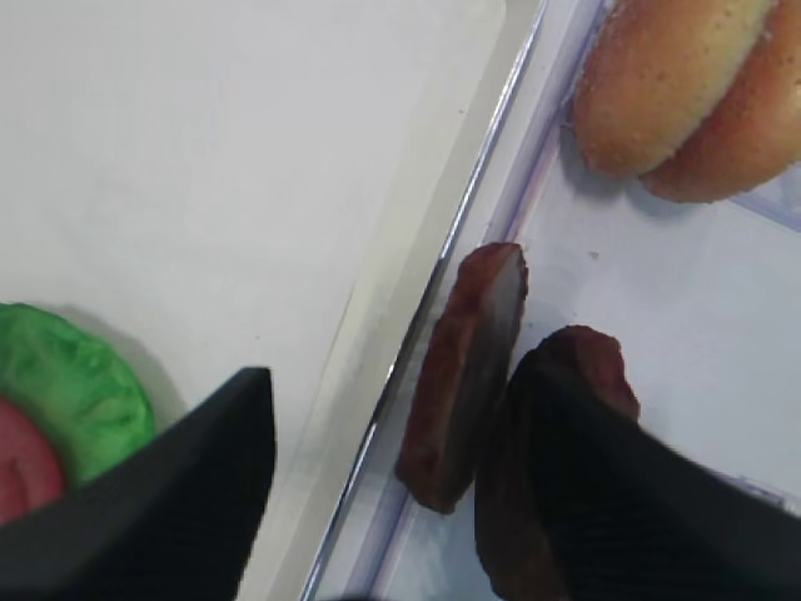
Q: in the tool frame, how should the end effector translate to align with the tomato slice at (31,476), in meters? Number only. Use signs: + is right and down.
(-0.121, +0.066)
How far ahead of the fingertips, in the direction they point, is the tomato slice at (31,476), in meters? Number only.
0.061
